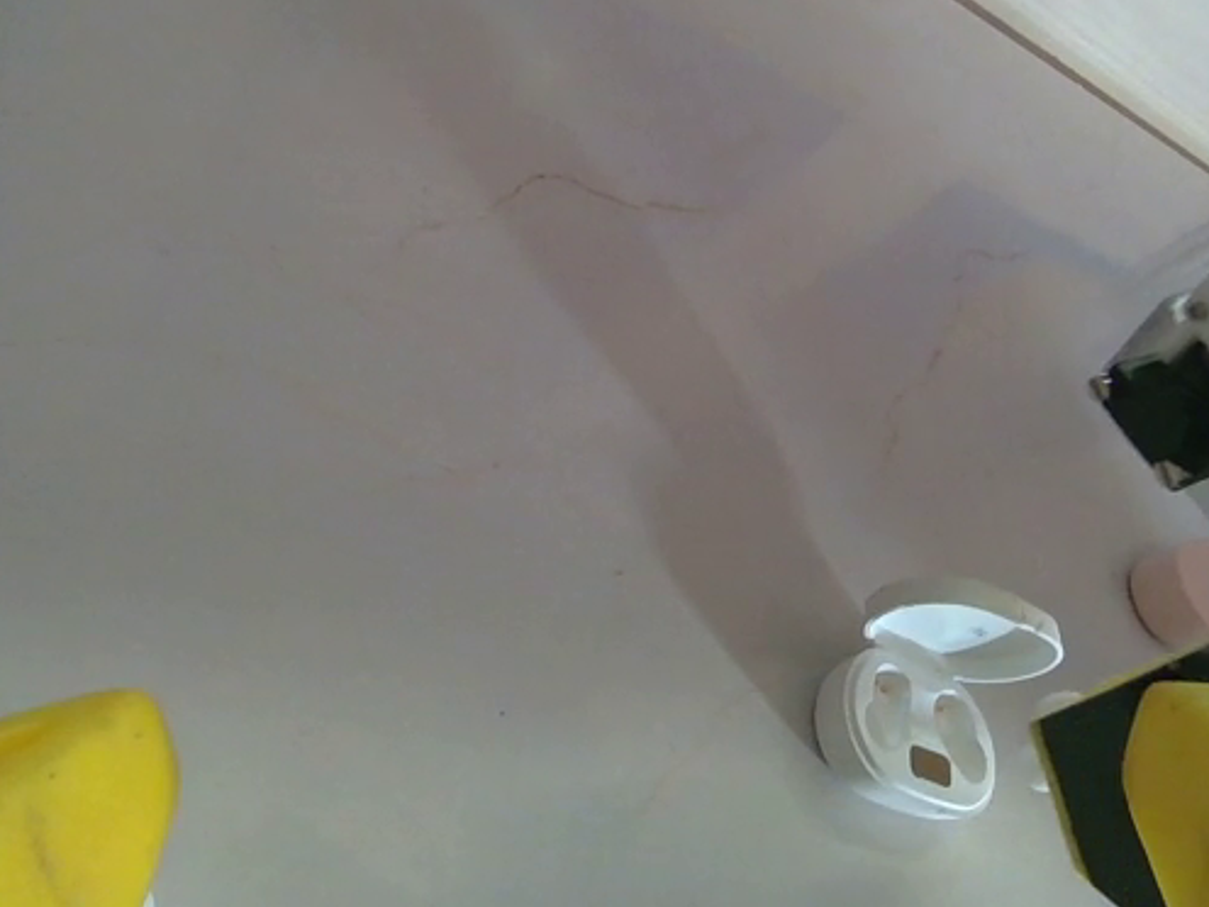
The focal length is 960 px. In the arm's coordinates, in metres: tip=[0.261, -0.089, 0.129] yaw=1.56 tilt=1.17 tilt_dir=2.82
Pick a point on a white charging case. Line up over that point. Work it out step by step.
White charging case: at (900, 720)
Where the gripper would land: (269, 882)
Error right in the image: about 0.154 m
Error up in the image: about 0.049 m
Image right, in the arm's axes = (cos(yaw), sin(yaw)) = (cos(1.56), sin(1.56)) = (0.011, 1.000)
Image up, in the arm's axes = (-sin(yaw), cos(yaw)) = (-1.000, 0.011)
Move = error right * image right + error up * image up = 0.154 * (0.011, 1.000) + 0.049 * (-1.000, 0.011) = (-0.047, 0.155) m
New position = tip + move = (0.261, -0.089) + (-0.047, 0.155) = (0.214, 0.066) m
Length of the move = sqrt((-0.047)^2 + 0.155^2) = 0.162 m
Already lined up (within 0.02 m)? 0.162 >= 0.02, so no
